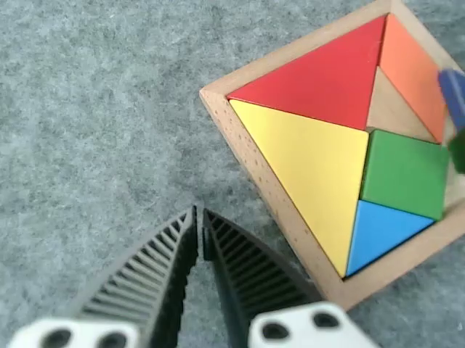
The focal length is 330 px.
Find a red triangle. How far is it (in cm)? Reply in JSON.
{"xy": [325, 85], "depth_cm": 16.3}
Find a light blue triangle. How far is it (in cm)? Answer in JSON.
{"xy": [381, 228], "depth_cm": 14.5}
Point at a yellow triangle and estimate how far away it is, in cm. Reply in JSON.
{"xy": [315, 156], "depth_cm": 15.3}
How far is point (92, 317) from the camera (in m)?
0.077
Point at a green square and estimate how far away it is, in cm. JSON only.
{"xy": [405, 168], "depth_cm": 15.0}
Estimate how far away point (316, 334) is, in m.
0.069
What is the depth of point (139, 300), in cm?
8.2
